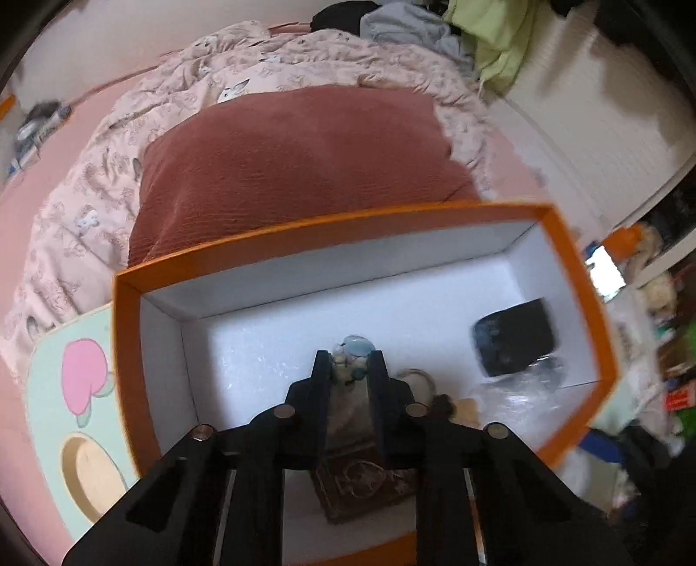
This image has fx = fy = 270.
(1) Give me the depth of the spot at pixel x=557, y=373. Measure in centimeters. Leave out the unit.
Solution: 13.8
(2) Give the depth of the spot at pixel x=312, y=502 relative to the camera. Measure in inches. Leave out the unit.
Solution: 4.2
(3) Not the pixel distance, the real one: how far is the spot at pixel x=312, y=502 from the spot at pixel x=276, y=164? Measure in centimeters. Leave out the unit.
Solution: 20.1
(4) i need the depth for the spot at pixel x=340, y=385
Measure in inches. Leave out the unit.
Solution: 5.0
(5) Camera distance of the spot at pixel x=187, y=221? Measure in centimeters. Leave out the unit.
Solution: 13.8
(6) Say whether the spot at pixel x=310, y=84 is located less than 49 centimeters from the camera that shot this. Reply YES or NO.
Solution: YES
